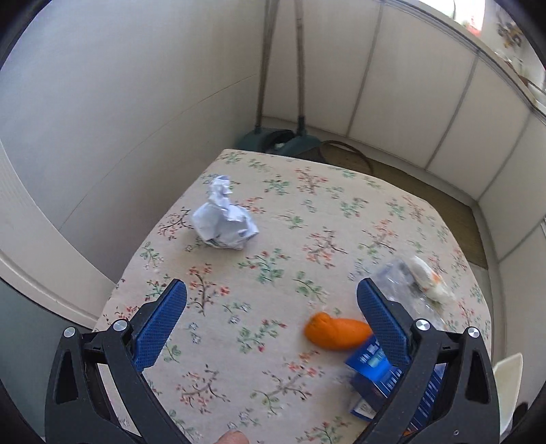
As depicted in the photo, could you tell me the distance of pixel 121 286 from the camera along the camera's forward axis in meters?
0.20

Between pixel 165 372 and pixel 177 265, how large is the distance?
0.13 metres

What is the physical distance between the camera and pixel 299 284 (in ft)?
0.75

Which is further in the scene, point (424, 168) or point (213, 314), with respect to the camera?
point (424, 168)

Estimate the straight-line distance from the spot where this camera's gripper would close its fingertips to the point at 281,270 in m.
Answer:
0.11

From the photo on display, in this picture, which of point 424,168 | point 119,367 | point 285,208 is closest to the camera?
point 119,367

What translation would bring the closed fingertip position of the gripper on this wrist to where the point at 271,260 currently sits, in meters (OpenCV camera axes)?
(-0.002, 0.009, 0.112)

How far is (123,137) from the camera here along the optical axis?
0.902 feet

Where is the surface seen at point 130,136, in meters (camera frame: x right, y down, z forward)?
(-0.255, -0.155, 0.291)

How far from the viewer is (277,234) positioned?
0.26 m

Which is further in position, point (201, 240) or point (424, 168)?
point (424, 168)

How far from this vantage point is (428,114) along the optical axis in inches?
22.29

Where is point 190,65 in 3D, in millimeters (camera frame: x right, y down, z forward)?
(-183, -350, 343)

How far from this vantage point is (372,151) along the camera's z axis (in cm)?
81.6

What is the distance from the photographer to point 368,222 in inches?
11.13

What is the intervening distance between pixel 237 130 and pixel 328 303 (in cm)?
65.8

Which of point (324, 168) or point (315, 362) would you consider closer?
point (315, 362)

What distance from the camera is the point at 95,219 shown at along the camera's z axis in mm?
265

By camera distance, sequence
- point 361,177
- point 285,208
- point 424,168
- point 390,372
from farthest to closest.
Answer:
point 424,168, point 361,177, point 285,208, point 390,372

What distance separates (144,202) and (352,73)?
77.1 centimetres

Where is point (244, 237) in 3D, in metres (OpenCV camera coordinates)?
(-0.032, 0.015, 0.234)

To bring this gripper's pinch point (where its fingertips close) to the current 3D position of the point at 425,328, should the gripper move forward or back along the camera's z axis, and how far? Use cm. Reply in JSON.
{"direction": "back", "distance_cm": 7.3}

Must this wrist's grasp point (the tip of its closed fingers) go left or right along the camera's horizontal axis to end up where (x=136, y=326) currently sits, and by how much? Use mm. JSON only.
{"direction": "left", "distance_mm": 54}

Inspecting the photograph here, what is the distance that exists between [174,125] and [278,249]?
36.5 centimetres

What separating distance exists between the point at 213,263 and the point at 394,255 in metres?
0.24

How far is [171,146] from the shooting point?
16.30 inches

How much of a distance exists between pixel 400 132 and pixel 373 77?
0.25m
